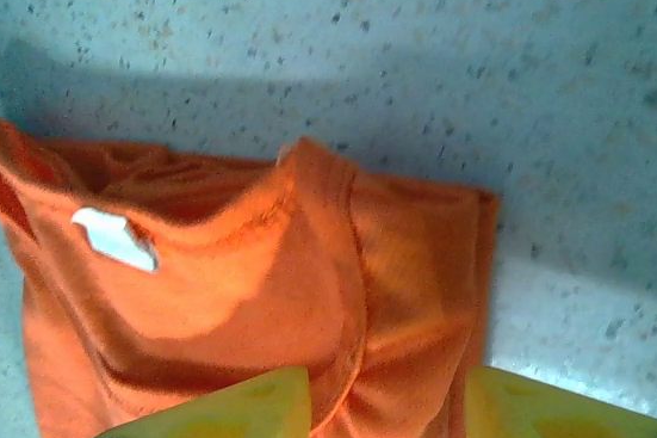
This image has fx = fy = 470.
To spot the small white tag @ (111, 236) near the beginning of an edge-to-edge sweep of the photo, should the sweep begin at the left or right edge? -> left
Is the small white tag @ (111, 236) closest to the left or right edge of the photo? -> left
